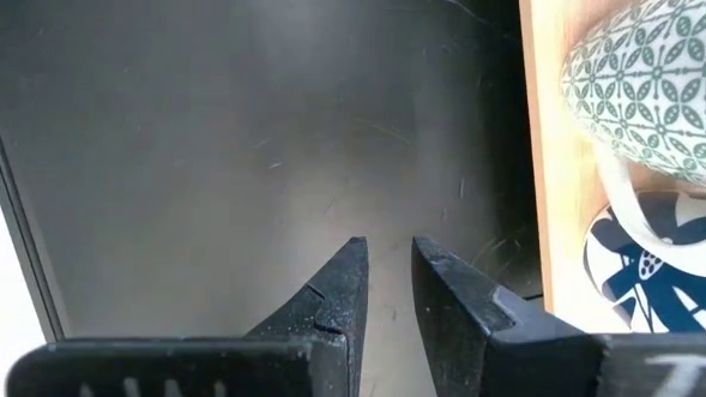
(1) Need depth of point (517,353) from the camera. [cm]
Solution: 5.1 centimeters
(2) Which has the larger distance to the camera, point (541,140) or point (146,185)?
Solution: Point (146,185)
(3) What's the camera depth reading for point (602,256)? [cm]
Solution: 18.8 centimeters
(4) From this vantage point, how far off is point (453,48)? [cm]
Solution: 23.1 centimeters
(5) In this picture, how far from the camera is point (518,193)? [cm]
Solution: 25.4 centimeters
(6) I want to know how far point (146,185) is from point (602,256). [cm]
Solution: 25.5 centimeters
